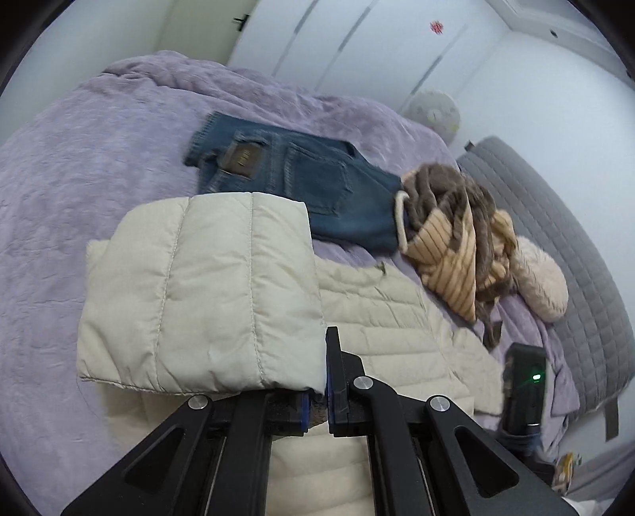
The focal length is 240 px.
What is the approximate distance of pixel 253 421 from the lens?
0.199 ft

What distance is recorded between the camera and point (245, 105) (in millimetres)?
594

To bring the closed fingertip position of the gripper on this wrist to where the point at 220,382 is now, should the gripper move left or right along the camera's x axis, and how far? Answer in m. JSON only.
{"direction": "left", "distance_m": 0.033}

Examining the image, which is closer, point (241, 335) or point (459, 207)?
point (241, 335)

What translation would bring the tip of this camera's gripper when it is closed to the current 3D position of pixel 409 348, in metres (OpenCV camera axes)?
(0.132, 0.080, 0.204)

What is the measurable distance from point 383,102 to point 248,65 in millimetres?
1187

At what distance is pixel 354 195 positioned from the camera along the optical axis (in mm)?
455

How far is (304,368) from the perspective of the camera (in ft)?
0.265

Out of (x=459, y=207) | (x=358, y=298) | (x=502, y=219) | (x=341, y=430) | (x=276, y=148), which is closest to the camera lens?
(x=341, y=430)

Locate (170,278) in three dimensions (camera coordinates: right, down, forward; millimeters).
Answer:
(-65, 3, 93)

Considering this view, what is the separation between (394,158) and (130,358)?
76.9cm

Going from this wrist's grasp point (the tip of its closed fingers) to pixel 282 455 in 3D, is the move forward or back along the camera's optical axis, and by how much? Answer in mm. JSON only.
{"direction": "forward", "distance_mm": 42}

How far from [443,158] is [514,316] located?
0.616 m

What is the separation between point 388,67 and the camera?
4.840ft

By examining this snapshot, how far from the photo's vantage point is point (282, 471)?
161 mm

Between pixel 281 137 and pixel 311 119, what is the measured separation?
16.09 inches

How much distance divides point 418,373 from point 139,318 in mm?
342

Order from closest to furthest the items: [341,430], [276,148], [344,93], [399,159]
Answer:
1. [341,430]
2. [276,148]
3. [399,159]
4. [344,93]

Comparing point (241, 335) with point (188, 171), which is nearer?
point (241, 335)

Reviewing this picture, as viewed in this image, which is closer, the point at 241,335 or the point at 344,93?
the point at 241,335

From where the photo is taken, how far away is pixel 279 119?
65.9cm

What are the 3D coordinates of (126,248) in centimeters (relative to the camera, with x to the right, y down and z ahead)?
(-10.3, -1.2, 10.1)

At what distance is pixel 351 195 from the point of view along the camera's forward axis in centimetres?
45.1

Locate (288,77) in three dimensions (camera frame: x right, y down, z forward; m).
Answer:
(-0.251, -1.542, 1.515)

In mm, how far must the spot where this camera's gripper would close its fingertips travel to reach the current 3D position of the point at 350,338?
177

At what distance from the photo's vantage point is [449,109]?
144.7cm

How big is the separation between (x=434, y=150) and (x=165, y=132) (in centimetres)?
85.4
